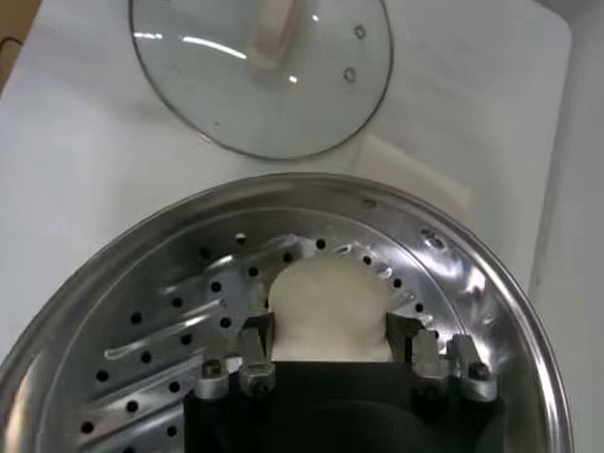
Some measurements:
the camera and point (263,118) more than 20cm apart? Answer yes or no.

yes

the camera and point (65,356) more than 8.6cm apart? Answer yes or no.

yes

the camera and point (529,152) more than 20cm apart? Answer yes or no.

yes

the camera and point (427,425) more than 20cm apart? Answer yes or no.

no

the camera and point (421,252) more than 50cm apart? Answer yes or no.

no

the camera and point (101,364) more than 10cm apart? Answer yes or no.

yes

